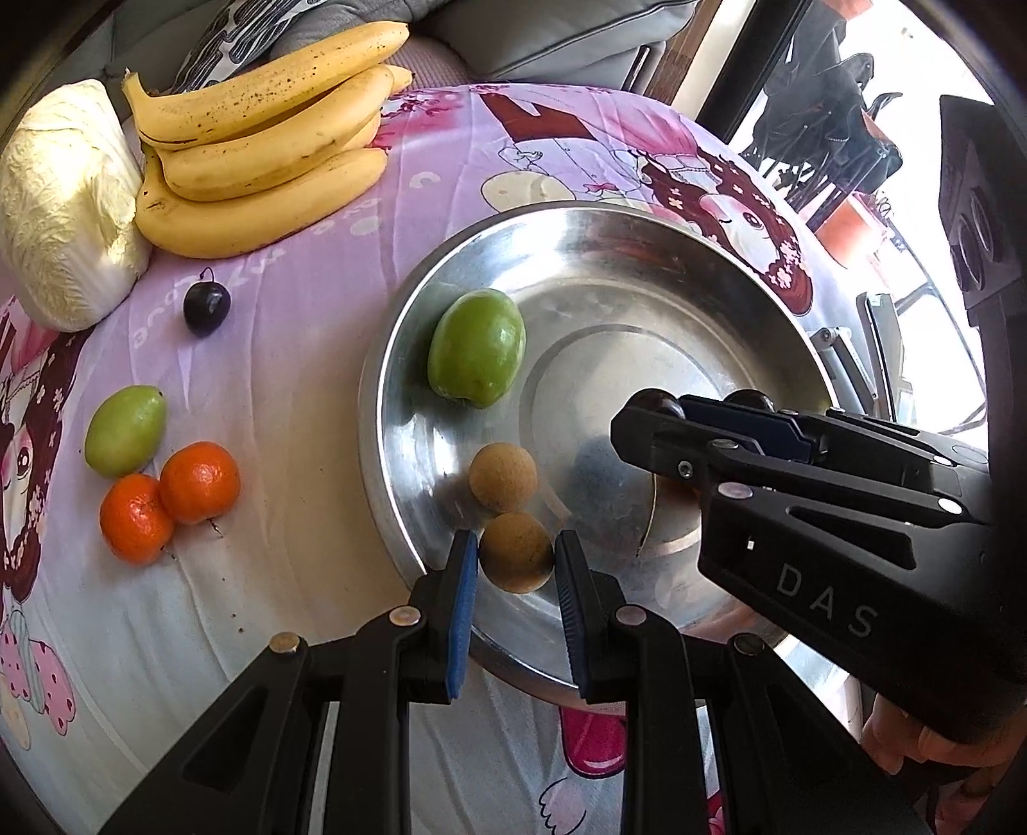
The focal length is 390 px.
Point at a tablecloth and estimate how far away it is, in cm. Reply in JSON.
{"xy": [309, 386], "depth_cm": 15.6}
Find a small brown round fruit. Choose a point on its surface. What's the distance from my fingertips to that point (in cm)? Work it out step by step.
Where the fingertips would meet: at (511, 544), depth ~ 13.1 cm
Small brown round fruit: at (517, 551), depth ~ 11.8 cm
Forward = object depth - fingertip depth = 11.8 - 13.1 = -1.3 cm
Right of the fingertips ~ 0.2 cm
Down from the fingertips ~ -0.1 cm
Distance = sqrt(forward**2 + right**2 + down**2) = sqrt((-1.3)**2 + 0.2**2 + (-0.1)**2) = 1.3 cm
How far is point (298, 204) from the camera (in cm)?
17.5
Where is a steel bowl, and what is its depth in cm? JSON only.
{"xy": [674, 238], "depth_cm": 18.7}
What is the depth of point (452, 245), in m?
0.156
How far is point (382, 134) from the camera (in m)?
0.232
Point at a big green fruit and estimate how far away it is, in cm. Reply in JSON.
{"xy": [477, 347], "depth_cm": 14.2}
